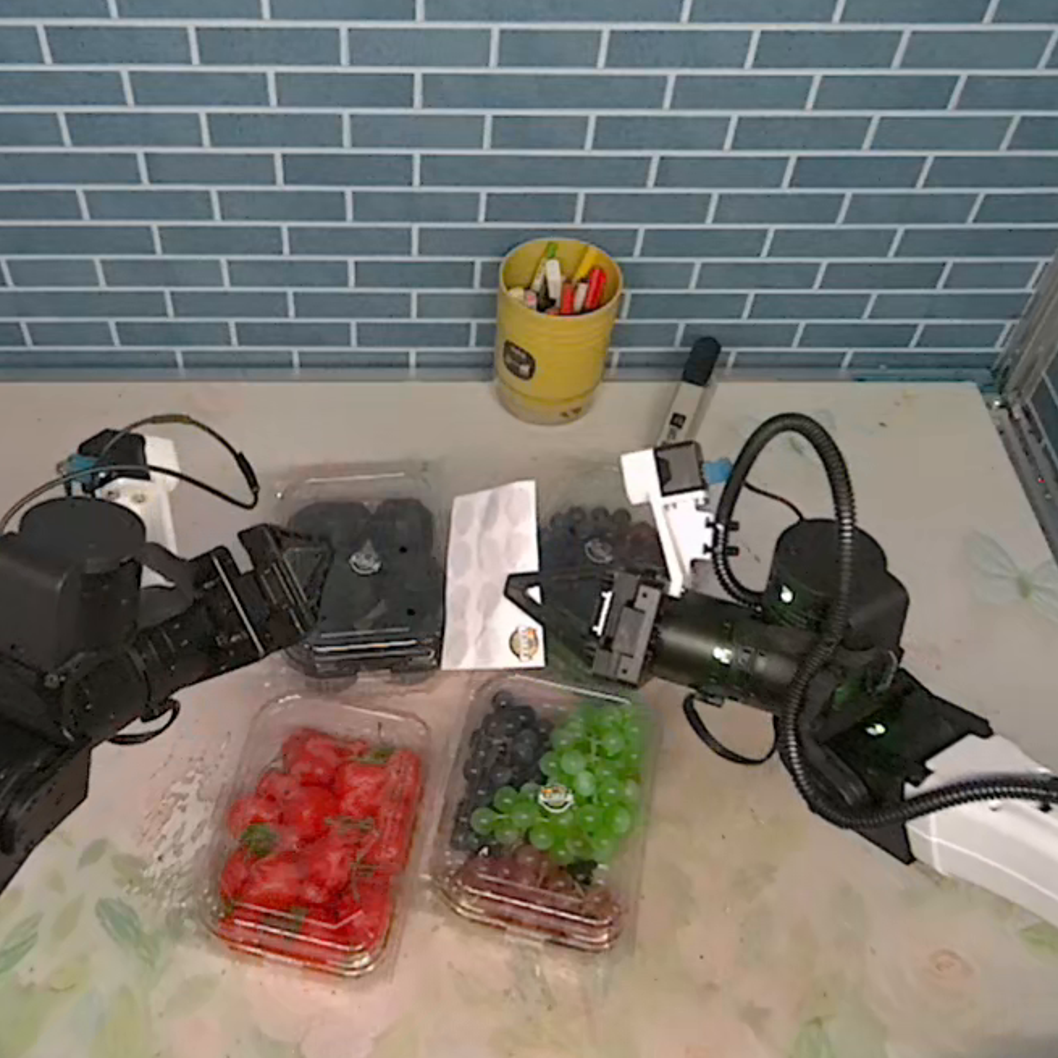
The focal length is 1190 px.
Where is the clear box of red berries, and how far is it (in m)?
(317, 818), 0.870 m
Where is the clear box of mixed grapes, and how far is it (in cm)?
(551, 792), 85.1 cm
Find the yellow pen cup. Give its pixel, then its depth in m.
(561, 310), 1.094 m
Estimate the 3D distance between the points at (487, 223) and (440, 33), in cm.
19.9
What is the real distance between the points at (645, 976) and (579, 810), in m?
0.13
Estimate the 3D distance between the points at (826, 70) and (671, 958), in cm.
73.0
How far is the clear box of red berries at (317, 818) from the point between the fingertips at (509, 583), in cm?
25.0
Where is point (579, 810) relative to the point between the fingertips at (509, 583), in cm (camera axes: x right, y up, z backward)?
5.8, -17.0, -9.5
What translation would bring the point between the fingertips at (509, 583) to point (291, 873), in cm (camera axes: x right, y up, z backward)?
-14.9, -21.7, -10.3
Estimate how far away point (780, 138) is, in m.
1.06
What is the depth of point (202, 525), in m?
0.65
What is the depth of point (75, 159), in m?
1.07
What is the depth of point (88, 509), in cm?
56.4
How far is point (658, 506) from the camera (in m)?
0.71
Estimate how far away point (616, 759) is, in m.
0.89
